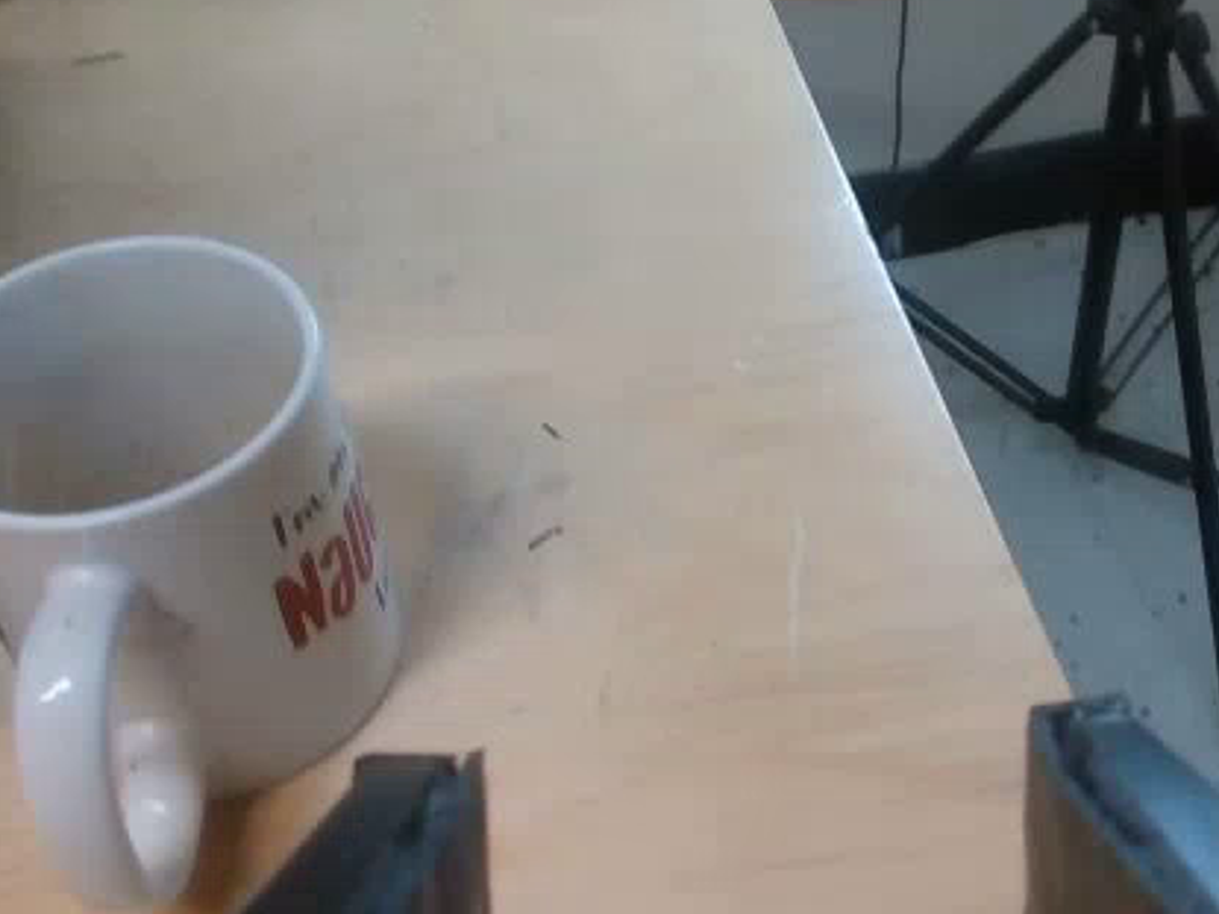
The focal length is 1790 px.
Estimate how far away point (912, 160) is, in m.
1.548
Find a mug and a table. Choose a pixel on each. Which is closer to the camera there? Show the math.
Mug: pixel (136, 512), depth ≈ 32.8 cm
Table: pixel (635, 307), depth ≈ 50.6 cm
Comparison: 32.8 < 50.6
Closer: mug
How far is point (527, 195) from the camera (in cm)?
54.4
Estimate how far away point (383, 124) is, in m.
0.571
